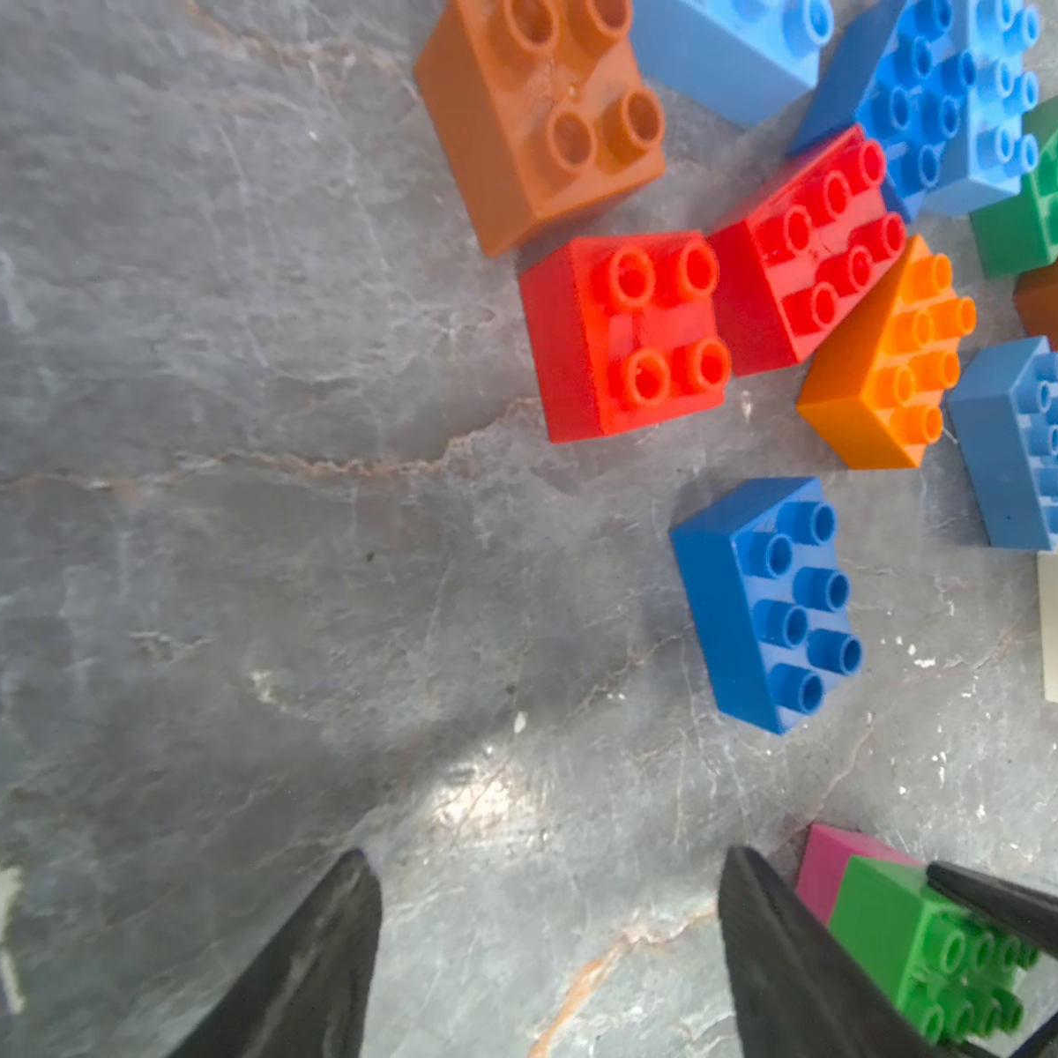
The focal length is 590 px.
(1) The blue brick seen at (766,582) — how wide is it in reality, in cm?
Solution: 3.7 centimeters
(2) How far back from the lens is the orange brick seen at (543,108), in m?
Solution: 0.094 meters
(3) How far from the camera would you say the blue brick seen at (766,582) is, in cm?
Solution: 13.1 centimeters
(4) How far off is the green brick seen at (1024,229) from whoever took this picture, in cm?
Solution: 19.6 centimeters
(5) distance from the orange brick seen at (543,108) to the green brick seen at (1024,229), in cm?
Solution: 19.3 centimeters
